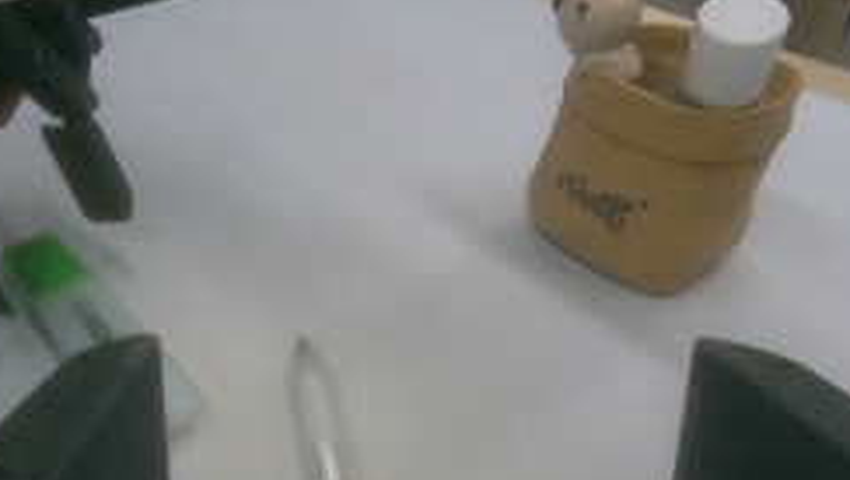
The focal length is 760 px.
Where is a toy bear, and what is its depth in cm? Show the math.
Position in the image: (596, 5)
Edge pixels: (556, 17), (636, 23)
Apparent size = √((636 - 556)² + (23 - 17)²) = 80 px
Real size ≈ 2.7 cm
Depth = focal length × real size / apparent size = 760 × 2.7 / 80 = 25.6 cm
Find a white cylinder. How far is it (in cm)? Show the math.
Position in the image: (743, 15)
Edge pixels: (695, 36), (772, 62)
Apparent size = √((772 - 695)² + (62 - 36)²) = 81 px
Real size ≈ 2.3 cm
Depth = focal length × real size / apparent size = 760 × 2.3 / 81 = 21.6 cm
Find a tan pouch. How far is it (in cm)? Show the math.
Position in the image: (648, 169)
Edge pixels: (559, 110), (752, 193)
Apparent size = √((752 - 559)² + (193 - 110)²) = 210 px
Real size ≈ 7.3 cm
Depth = focal length × real size / apparent size = 760 × 7.3 / 210 = 26.4 cm
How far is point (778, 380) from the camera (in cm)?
8.5
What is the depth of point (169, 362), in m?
0.263
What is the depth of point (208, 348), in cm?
27.2
